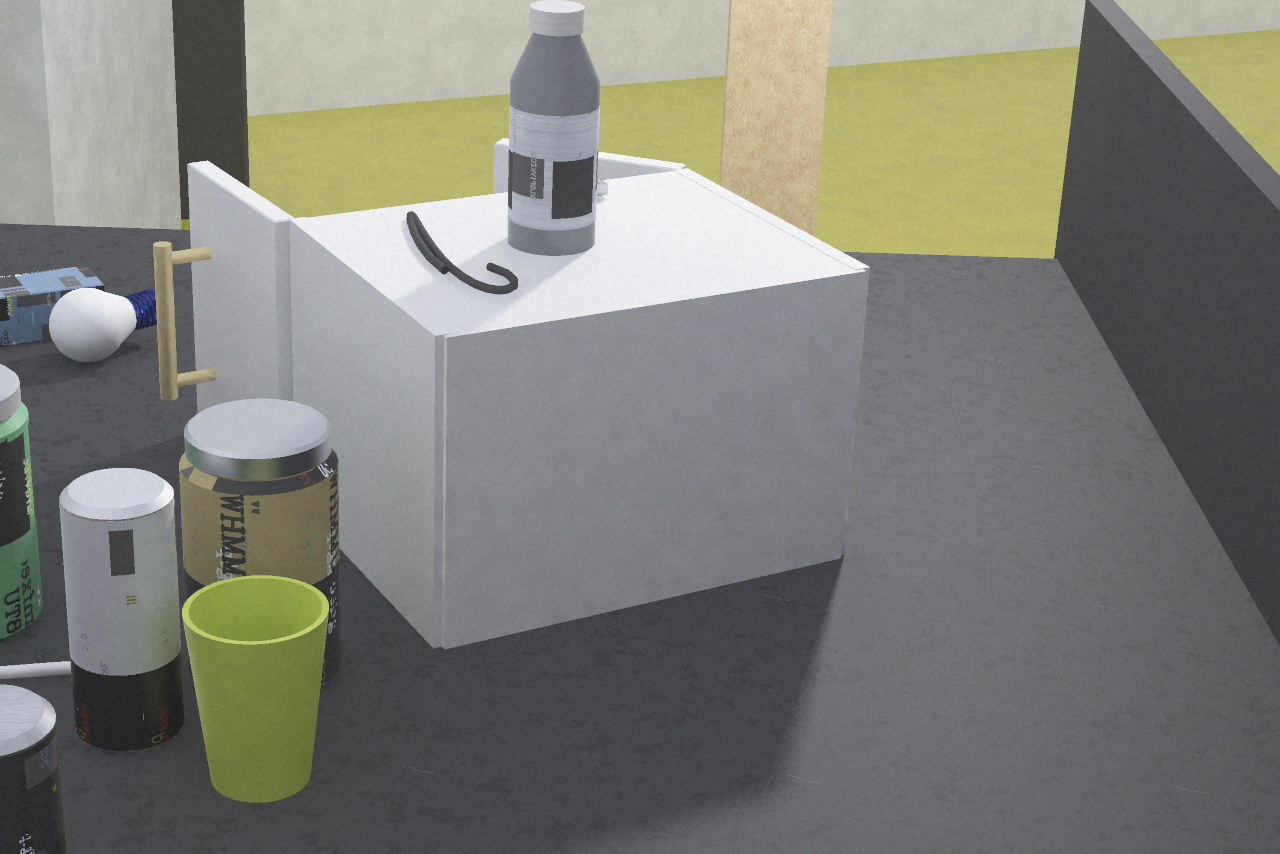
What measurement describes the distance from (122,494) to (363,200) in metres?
3.011

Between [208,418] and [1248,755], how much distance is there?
1.815 feet

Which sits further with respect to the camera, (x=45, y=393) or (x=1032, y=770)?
(x=45, y=393)

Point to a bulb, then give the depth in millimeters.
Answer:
[98, 321], 1518 millimeters

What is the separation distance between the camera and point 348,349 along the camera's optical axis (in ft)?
4.058

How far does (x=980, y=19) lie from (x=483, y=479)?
421.6cm

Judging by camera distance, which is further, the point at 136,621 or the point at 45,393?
the point at 45,393

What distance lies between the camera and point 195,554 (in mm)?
1111

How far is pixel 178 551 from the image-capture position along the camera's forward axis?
1290 mm

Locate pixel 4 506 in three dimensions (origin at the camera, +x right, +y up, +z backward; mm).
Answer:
(-329, -41, -1153)

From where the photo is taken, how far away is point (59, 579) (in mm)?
1253

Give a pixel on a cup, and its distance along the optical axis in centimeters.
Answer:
(257, 681), 102.1 centimeters

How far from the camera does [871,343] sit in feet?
5.389

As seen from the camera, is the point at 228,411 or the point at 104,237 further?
the point at 104,237

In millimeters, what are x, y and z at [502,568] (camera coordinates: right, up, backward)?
(-74, -76, -1198)

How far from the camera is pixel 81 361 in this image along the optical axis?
5.040ft

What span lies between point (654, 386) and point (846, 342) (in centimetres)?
12.5

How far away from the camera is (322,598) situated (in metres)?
1.054

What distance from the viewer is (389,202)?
4013 millimetres
